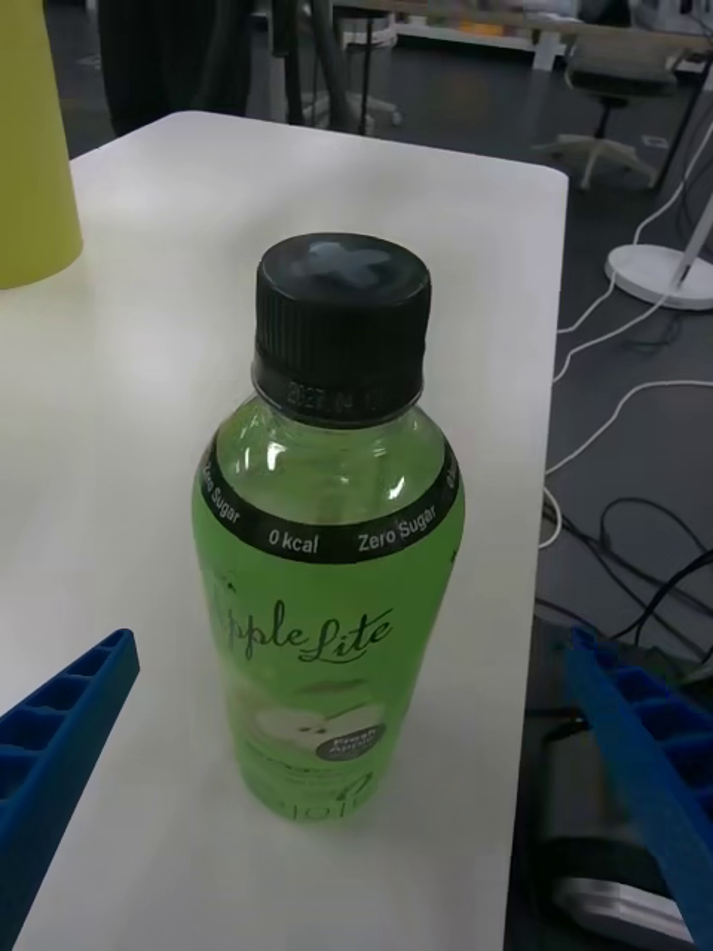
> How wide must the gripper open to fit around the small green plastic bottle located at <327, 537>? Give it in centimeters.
About 5.9 centimeters across.
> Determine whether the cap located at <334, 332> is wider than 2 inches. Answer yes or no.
No
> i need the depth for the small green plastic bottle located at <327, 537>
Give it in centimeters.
Approximately 11.1 centimeters.
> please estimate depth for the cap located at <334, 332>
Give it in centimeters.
9.2 centimeters or so.
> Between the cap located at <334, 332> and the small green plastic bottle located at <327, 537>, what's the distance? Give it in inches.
roughly 1.5 inches
